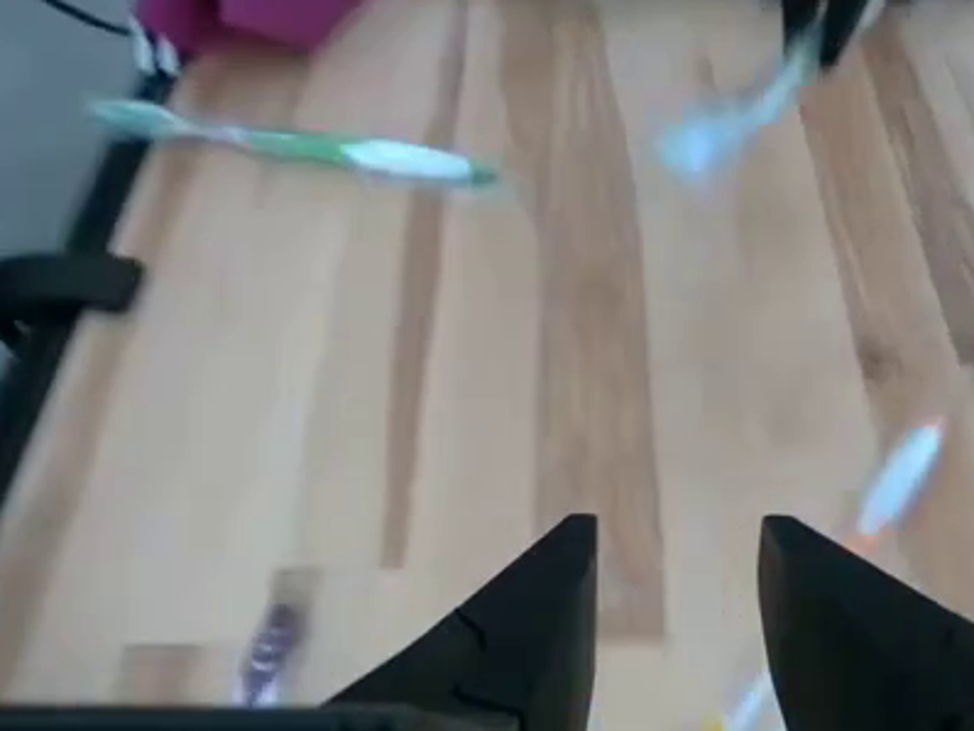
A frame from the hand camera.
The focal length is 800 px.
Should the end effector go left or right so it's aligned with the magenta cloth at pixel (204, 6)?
left
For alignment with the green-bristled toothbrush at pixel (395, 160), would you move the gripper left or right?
left
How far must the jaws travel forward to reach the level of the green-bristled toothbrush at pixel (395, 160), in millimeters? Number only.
293
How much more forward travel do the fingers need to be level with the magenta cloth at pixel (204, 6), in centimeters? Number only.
33.8
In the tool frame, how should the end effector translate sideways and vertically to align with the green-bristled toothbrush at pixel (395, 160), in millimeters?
left 109 and up 35
